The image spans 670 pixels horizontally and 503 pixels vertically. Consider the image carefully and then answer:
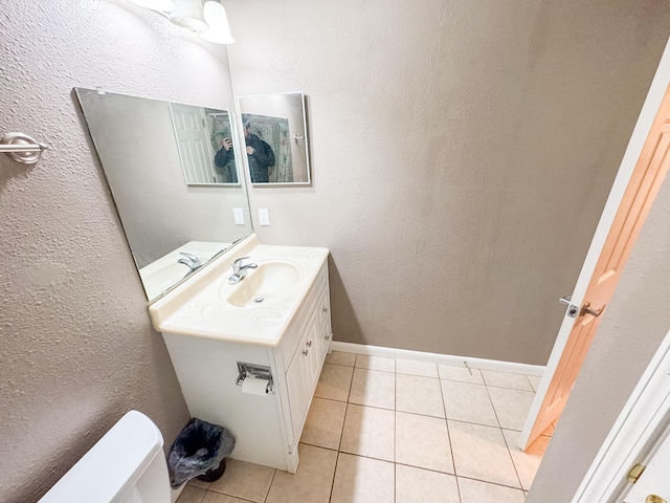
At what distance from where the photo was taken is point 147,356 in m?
1.06

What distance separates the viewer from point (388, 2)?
4.11ft

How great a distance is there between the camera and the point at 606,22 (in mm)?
1111

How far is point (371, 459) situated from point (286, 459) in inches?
17.1

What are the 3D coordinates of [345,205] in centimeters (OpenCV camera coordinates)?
(7, -28, 163)

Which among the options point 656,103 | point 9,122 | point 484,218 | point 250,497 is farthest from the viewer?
point 484,218

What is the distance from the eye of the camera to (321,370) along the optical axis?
187 centimetres

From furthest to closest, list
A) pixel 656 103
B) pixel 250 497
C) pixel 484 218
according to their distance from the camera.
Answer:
1. pixel 484 218
2. pixel 250 497
3. pixel 656 103

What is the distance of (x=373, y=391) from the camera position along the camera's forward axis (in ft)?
5.63

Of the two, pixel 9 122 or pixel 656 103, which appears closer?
pixel 9 122

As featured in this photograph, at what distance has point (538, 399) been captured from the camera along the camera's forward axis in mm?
1288

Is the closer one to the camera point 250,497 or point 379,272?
point 250,497

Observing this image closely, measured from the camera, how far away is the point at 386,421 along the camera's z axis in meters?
1.53

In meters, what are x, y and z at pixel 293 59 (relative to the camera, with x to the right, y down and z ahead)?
(-0.22, -1.03, 1.41)

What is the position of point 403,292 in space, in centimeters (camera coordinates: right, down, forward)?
(46, 28, 177)

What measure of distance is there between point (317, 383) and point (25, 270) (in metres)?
1.52

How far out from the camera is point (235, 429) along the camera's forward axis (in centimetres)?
125

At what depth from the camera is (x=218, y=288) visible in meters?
1.34

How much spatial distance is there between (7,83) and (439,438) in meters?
2.14

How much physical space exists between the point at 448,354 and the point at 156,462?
1735 millimetres

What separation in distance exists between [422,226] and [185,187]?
4.32 feet

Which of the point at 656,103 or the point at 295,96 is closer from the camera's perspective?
the point at 656,103

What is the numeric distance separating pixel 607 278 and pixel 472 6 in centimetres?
132
